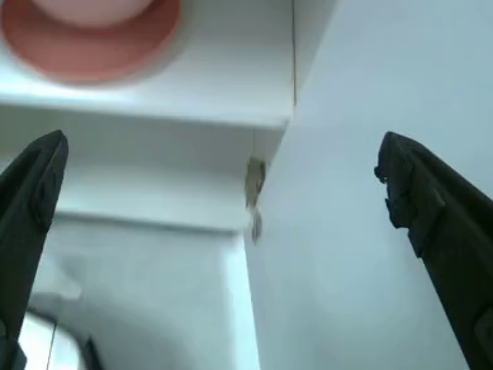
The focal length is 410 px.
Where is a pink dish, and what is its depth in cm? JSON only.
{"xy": [75, 53], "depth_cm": 34.9}
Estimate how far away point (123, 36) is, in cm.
35.6
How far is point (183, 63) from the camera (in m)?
0.35
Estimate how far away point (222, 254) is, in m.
0.67
